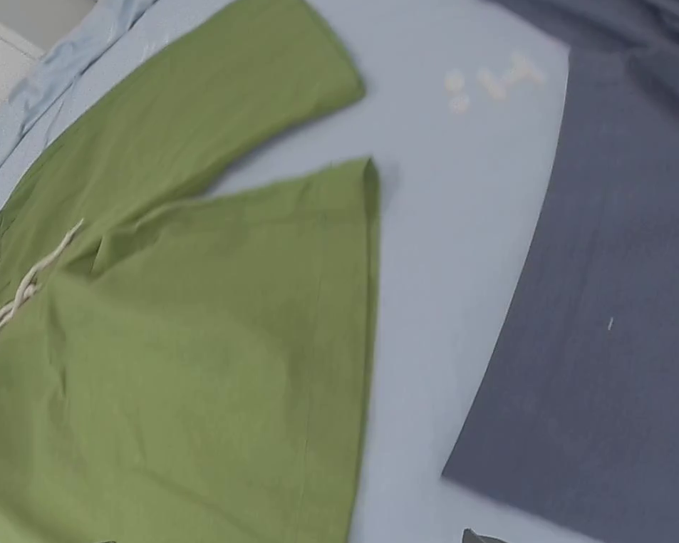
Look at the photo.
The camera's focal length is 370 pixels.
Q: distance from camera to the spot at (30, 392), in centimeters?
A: I'd estimate 24.0cm.
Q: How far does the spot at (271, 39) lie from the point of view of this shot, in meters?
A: Somewhere near 0.288m.
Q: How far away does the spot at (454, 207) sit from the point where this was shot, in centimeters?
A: Somewhere near 15.8cm.
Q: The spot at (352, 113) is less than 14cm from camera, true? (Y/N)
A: N
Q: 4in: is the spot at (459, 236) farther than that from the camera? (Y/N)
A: Y
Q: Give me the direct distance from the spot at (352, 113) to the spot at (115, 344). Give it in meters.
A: Estimated: 0.199m.
